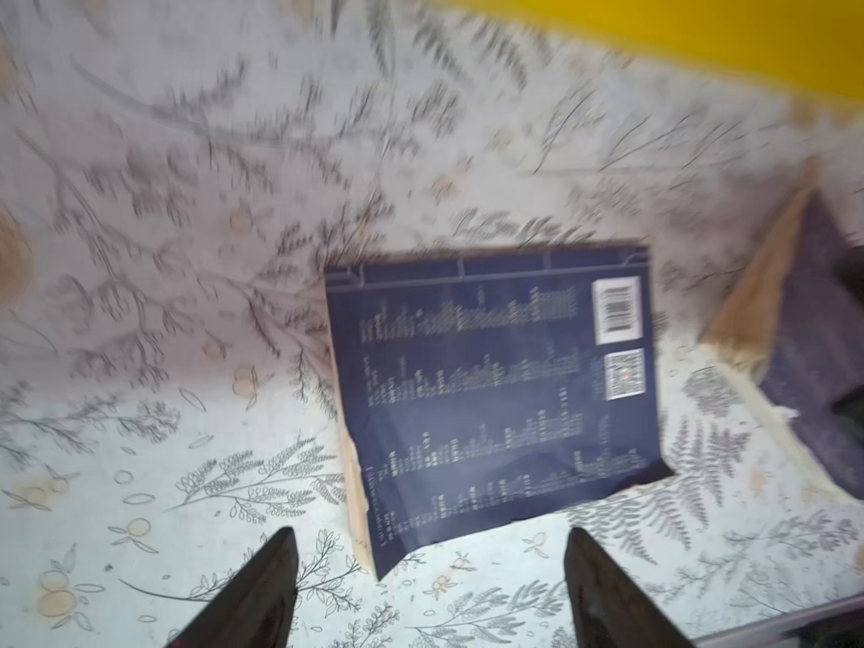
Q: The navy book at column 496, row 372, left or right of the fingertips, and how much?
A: 3.5 cm to the right
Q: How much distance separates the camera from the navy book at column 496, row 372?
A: 18.7 cm
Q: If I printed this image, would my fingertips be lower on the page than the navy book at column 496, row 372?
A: yes
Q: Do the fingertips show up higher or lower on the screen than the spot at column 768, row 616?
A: higher
